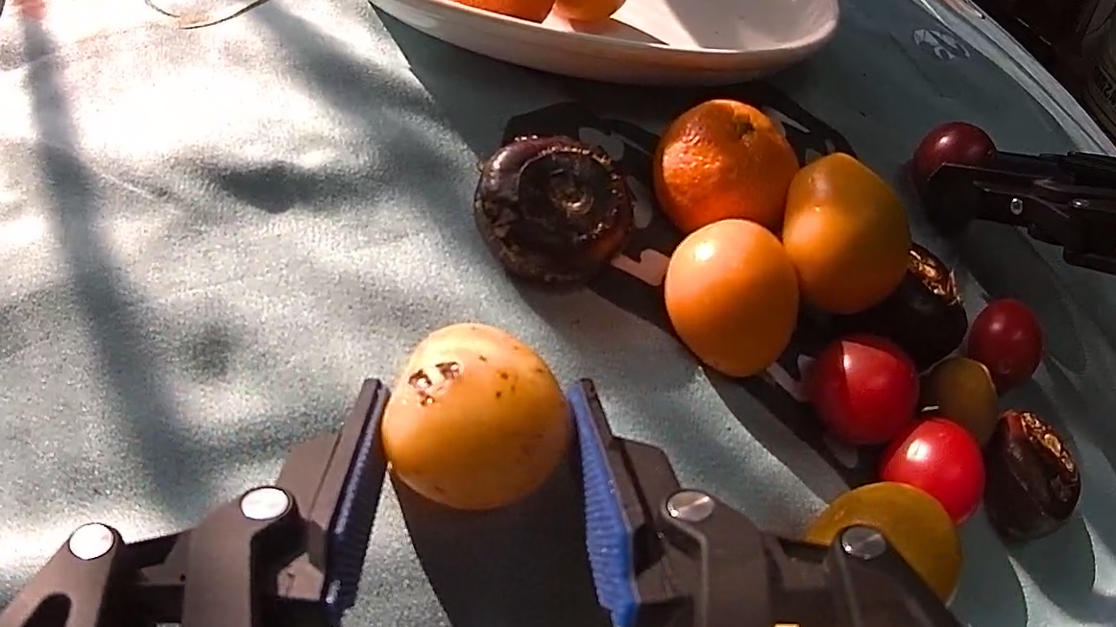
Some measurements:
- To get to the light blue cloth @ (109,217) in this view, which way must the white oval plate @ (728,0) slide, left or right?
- left
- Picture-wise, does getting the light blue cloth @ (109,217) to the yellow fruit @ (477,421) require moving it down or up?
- down
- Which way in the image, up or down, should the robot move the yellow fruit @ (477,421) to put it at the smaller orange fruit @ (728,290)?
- up
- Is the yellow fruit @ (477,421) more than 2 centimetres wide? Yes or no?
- yes
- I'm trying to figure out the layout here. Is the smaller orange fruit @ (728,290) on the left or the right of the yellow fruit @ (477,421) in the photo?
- right
